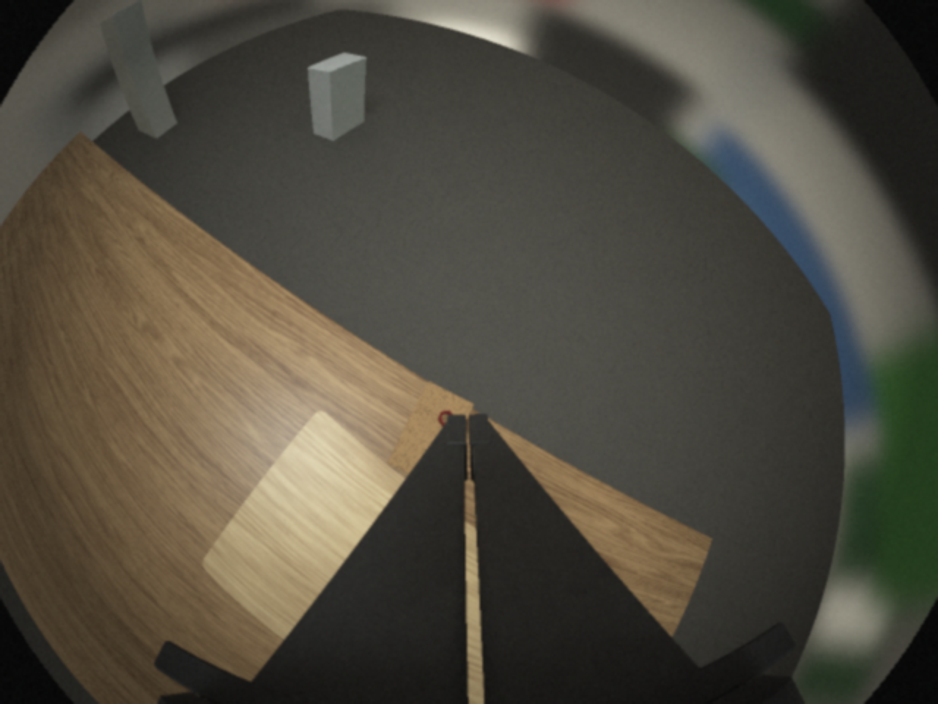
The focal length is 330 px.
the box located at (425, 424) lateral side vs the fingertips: left
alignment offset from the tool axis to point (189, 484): 0.29 m left, then 0.15 m down
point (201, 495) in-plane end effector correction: 0.28 m left, then 0.16 m down
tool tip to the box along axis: 0.16 m
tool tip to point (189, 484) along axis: 0.10 m
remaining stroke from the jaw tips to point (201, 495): 0.10 m
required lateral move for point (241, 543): left
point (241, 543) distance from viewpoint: 0.23 m
